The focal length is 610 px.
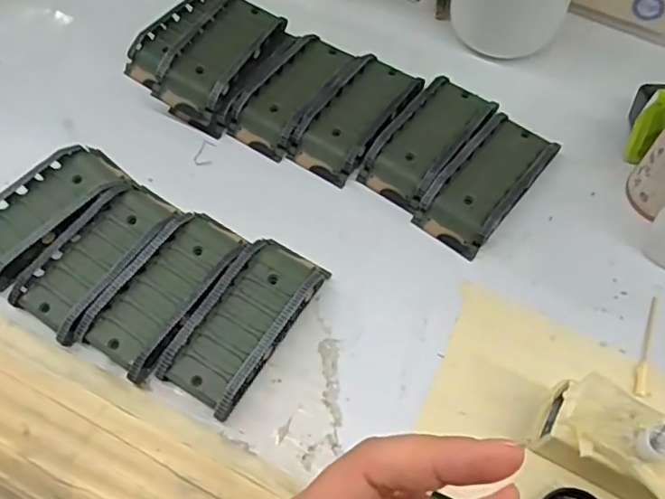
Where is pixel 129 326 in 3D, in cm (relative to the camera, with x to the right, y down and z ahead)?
(-10.6, 4.0, 31.8)

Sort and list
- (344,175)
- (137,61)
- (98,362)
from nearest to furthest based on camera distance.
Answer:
(98,362) → (344,175) → (137,61)

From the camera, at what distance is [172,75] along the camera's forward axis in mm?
383

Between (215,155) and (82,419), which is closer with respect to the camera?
(82,419)

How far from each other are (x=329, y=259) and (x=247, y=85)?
130 millimetres

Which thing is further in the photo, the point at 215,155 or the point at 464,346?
the point at 215,155

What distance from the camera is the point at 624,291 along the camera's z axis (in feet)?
1.113

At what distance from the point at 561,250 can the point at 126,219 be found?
25.3 cm

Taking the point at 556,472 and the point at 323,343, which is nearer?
the point at 556,472

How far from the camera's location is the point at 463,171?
1.192ft

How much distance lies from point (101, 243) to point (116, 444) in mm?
112

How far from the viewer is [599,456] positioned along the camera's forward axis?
0.263 metres

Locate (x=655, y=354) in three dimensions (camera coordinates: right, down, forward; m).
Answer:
(0.170, 0.055, 0.320)

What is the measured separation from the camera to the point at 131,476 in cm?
28.4

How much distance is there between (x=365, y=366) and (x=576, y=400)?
0.339ft

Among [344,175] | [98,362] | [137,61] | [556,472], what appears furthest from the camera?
[137,61]

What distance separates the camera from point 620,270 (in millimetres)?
347

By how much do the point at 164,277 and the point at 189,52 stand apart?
15.3 cm

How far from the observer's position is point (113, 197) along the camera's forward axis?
1.152 feet

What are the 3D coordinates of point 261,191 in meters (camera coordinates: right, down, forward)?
(-0.044, -0.036, 0.374)

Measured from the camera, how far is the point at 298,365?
0.318 meters

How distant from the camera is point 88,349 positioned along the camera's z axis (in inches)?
12.75
